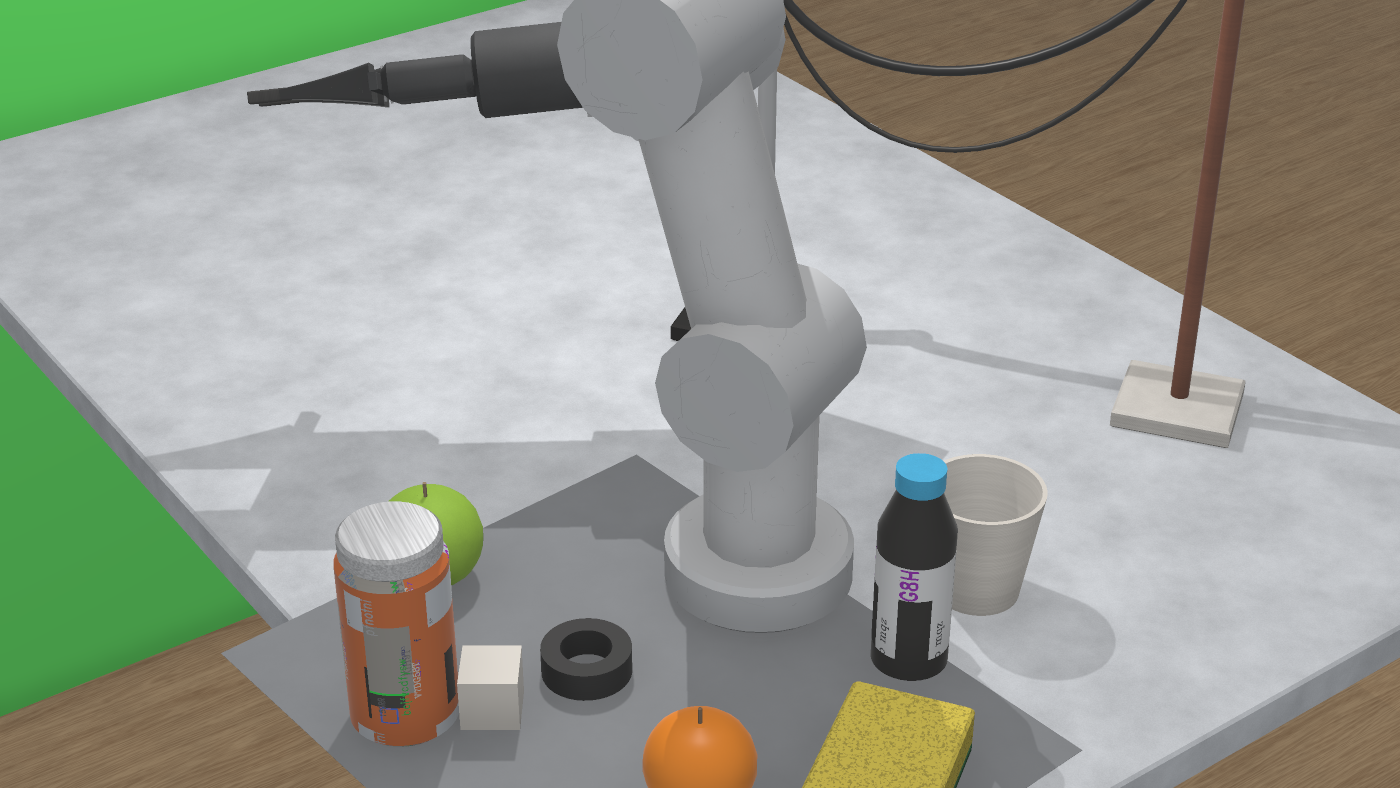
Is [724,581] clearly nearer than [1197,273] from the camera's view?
Yes

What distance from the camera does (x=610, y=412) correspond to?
1598mm

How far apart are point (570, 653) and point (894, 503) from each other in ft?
0.74

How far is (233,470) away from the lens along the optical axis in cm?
153.6

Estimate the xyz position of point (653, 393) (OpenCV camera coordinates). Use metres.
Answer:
(-0.034, 0.000, 1.620)

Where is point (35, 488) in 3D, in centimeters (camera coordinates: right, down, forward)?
(-65.1, 9.3, 215.7)

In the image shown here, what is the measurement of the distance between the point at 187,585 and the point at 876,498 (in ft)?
3.47

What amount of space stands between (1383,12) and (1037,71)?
67.7cm

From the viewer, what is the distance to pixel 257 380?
1.64m

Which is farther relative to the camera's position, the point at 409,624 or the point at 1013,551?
the point at 1013,551

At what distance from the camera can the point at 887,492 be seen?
4.967 feet

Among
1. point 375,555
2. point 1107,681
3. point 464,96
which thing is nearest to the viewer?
point 375,555

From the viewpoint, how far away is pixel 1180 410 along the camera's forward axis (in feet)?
5.16

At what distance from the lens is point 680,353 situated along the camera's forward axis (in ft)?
4.28

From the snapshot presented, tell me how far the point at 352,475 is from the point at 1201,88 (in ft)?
7.66

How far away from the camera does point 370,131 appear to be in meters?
1.99

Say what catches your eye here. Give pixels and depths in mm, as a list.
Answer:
- cube (490, 688): 1289 mm
- jar (396, 623): 1238 mm

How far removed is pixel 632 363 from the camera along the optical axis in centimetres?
165.5
